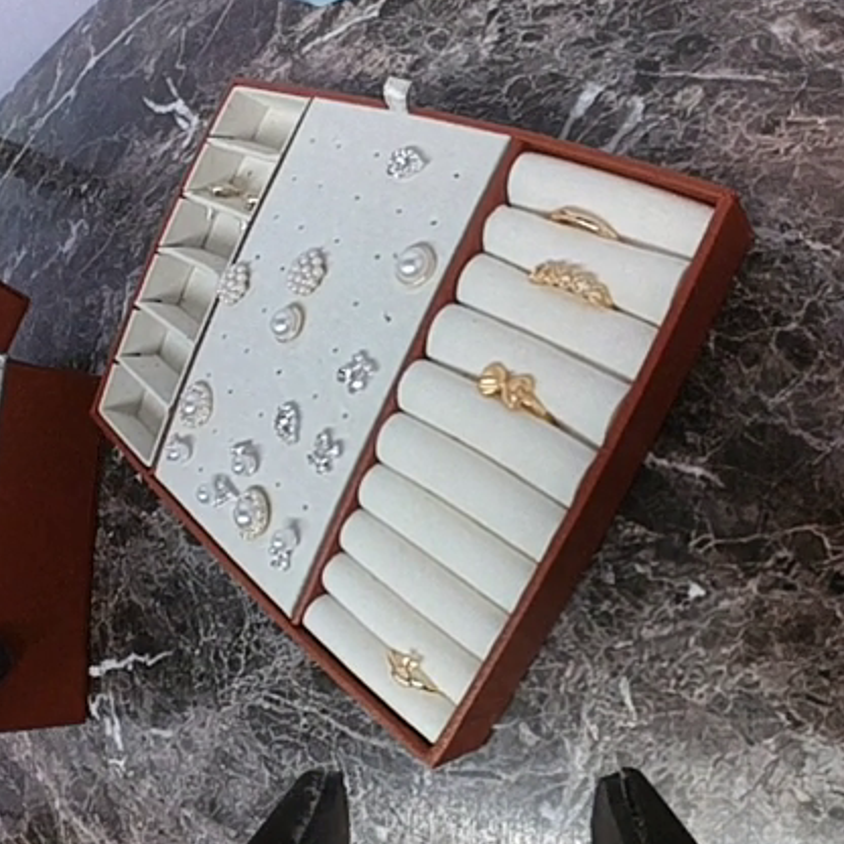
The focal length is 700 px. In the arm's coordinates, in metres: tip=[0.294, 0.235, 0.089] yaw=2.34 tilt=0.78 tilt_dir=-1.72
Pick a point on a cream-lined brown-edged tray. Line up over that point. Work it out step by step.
Cream-lined brown-edged tray: at (416, 331)
Where the gripper would land: (638, 700)
Offset right in the picture ≈ -0.050 m
Offset up in the picture ≈ 0.095 m
Picture right, in the arm's axes = (cos(yaw), sin(yaw)) = (cos(2.34), sin(2.34)) = (-0.696, 0.718)
Picture up, in the arm's axes = (-sin(yaw), cos(yaw)) = (-0.718, -0.696)
Move = offset right * picture right + offset up * picture up = -0.050 * (-0.696, 0.718) + 0.095 * (-0.718, -0.696) = (-0.033, -0.102) m
New position = tip + move = (0.294, 0.235) + (-0.033, -0.102) = (0.261, 0.133) m
Length of the move = sqrt((-0.033)^2 + (-0.102)^2) = 0.107 m
Lined up to begin with (within 0.02 m)? 0.107 >= 0.02, so no
